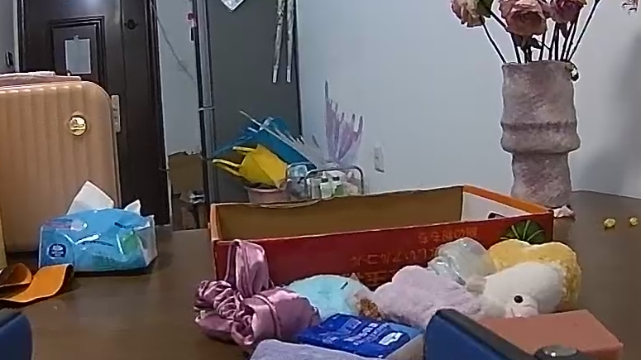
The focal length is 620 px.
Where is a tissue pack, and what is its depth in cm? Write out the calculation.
Pixel: (96, 238)
Edges: (38, 245), (155, 238)
Size in the image = sqrt((155 - 38)^2 + (245 - 238)^2) = 117 px
Physical size: about 13.6 cm
Distance = focal length * physical size / size in the image = 620 * 13.6 / 117 = 72.1 cm
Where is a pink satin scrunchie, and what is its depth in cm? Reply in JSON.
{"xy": [251, 301], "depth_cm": 42.1}
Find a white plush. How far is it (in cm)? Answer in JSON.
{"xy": [522, 285], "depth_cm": 41.1}
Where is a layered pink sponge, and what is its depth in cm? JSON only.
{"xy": [555, 330], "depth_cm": 33.5}
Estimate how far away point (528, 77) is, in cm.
87.6
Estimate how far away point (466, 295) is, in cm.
40.7
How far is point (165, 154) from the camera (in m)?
5.019
